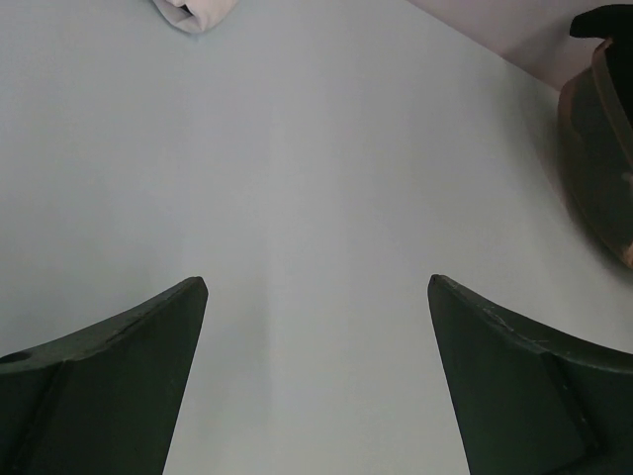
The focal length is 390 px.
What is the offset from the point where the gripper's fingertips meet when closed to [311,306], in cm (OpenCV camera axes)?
(-0.5, 3.3, 14.8)

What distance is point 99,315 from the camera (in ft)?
0.738

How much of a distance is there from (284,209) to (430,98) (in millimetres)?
292

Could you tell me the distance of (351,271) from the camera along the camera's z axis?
329mm

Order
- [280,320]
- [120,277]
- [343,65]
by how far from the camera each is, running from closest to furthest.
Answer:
[120,277] < [280,320] < [343,65]

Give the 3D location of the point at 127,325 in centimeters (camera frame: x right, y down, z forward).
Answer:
(-4.8, 2.1, 9.6)

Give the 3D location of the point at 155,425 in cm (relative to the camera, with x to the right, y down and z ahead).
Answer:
(-4.5, 5.1, 10.6)

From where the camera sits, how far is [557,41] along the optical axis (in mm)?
662

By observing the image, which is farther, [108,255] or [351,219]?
[351,219]

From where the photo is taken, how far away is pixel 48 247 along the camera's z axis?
22.5 cm

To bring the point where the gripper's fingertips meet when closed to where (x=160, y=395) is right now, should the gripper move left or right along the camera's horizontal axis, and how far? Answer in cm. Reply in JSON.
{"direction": "left", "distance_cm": 4.3}

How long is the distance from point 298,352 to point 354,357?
0.049 meters

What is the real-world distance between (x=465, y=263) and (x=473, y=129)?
21.5 centimetres

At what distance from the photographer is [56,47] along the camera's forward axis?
0.269 m

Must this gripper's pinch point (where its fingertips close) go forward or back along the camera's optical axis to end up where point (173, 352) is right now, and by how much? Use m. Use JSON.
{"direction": "back", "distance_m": 0.031}

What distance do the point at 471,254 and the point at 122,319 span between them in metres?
0.384

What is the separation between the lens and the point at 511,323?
0.318 ft

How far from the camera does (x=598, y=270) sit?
55.1cm

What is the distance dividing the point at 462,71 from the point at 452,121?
0.399 feet

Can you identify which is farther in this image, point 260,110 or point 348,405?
point 260,110

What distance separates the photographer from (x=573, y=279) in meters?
0.505

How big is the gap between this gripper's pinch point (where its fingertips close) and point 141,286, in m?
0.144

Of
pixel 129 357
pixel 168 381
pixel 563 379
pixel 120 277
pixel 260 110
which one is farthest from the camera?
pixel 260 110

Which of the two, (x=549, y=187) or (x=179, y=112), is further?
(x=549, y=187)

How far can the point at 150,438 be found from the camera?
10.2cm

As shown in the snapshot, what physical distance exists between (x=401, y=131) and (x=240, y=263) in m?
0.257

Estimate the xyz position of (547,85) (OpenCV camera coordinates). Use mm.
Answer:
(431, -293, 724)
